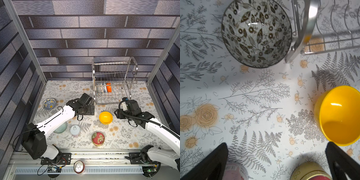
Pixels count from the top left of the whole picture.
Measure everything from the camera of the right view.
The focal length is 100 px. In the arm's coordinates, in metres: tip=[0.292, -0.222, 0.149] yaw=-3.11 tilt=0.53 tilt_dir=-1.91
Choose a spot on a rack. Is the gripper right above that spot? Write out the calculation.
Rack: at (309, 23)
Going straight down, the gripper lands at: (263, 114)
Error right in the picture ≈ 0.043 m
Error up in the picture ≈ 0.124 m
Picture right, in the arm's axes = (cos(yaw), sin(yaw)) = (cos(-3.11), sin(-3.11)) = (-1.000, -0.032)
Picture up, in the arm's axes = (-sin(yaw), cos(yaw)) = (0.032, -1.000)
Move = error right × picture right + error up × picture up = 0.043 × (-1.000, -0.032) + 0.124 × (0.032, -1.000) = (-0.039, -0.125) m
New position = tip + move = (0.292, -0.222) + (-0.039, -0.125) = (0.253, -0.347) m
Distance to move = √((-0.039)² + (-0.125)²) = 0.131 m
Lined up (within 0.02 m)? 0.131 ≥ 0.02, so no
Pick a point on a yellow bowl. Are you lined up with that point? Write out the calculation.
Yellow bowl: at (342, 115)
Going straight down, the gripper lands at: (263, 114)
Error right in the picture ≈ 0.192 m
Error up in the picture ≈ -0.005 m
Picture right, in the arm's axes = (cos(yaw), sin(yaw)) = (cos(-3.11), sin(-3.11)) = (-1.000, -0.032)
Picture up, in the arm's axes = (-sin(yaw), cos(yaw)) = (0.032, -1.000)
Move = error right × picture right + error up × picture up = 0.192 × (-1.000, -0.032) + (-0.005) × (0.032, -1.000) = (-0.192, -0.001) m
New position = tip + move = (0.292, -0.222) + (-0.192, -0.001) = (0.100, -0.223) m
Distance to move = √((-0.192)² + (-0.001)²) = 0.192 m
Lined up (within 0.02 m)? 0.192 ≥ 0.02, so no
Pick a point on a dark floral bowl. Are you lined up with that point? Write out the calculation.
Dark floral bowl: at (256, 32)
Going straight down, the gripper lands at: (263, 114)
Error right in the picture ≈ -0.016 m
Error up in the picture ≈ 0.168 m
Picture right, in the arm's axes = (cos(yaw), sin(yaw)) = (cos(-3.11), sin(-3.11)) = (-1.000, -0.032)
Picture up, in the arm's axes = (-sin(yaw), cos(yaw)) = (0.032, -1.000)
Move = error right × picture right + error up × picture up = -0.016 × (-1.000, -0.032) + 0.168 × (0.032, -1.000) = (0.021, -0.167) m
New position = tip + move = (0.292, -0.222) + (0.021, -0.167) = (0.313, -0.389) m
Distance to move = √(0.021² + (-0.167)²) = 0.168 m
Lined up (within 0.02 m)? 0.168 ≥ 0.02, so no
